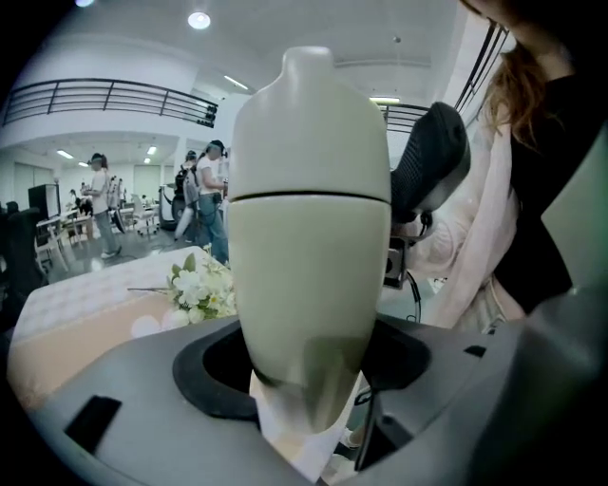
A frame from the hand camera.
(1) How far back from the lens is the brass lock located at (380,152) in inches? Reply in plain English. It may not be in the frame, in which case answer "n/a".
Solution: n/a
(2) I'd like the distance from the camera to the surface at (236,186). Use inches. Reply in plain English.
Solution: The depth is 4.1 inches.
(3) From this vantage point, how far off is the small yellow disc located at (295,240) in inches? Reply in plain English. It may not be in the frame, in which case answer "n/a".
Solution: n/a
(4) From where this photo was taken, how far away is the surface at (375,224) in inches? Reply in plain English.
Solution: Its depth is about 3.9 inches.
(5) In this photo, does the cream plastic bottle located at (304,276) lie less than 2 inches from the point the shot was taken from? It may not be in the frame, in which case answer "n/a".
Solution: no
